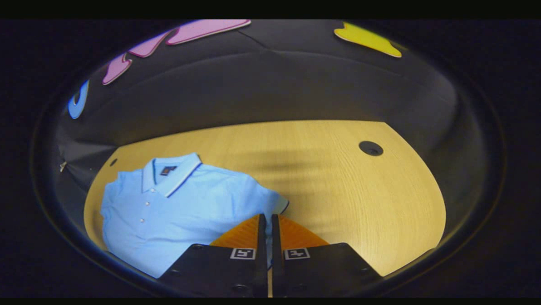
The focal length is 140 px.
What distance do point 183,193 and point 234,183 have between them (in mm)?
98

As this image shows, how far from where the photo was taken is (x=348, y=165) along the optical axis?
0.228 m

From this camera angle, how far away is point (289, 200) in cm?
18.7

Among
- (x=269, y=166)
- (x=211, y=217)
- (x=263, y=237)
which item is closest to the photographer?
(x=263, y=237)

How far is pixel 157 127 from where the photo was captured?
328 millimetres

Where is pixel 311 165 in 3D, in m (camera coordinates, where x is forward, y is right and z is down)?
(0.235, 0.073, 0.024)

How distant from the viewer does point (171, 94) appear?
238mm

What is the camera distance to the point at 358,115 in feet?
1.151

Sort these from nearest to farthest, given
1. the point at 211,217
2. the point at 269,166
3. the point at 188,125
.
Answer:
the point at 211,217 < the point at 269,166 < the point at 188,125

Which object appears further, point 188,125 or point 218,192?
point 188,125

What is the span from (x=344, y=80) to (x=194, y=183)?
0.410 meters

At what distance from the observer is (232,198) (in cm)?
18.1

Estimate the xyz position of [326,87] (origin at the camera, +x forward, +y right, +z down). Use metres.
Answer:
(0.274, 0.134, -0.182)

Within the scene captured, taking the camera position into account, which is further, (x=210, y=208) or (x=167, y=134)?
(x=167, y=134)

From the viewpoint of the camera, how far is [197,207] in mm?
170

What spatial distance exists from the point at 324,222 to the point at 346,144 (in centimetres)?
20.1

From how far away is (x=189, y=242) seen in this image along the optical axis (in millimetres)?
117

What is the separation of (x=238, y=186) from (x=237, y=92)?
0.236 metres

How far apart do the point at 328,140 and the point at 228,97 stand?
257 mm

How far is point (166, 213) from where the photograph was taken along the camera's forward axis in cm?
15.5

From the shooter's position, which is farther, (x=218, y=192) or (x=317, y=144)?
(x=317, y=144)

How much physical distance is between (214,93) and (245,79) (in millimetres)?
83

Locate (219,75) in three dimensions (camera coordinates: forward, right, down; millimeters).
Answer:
(230, -105, -193)
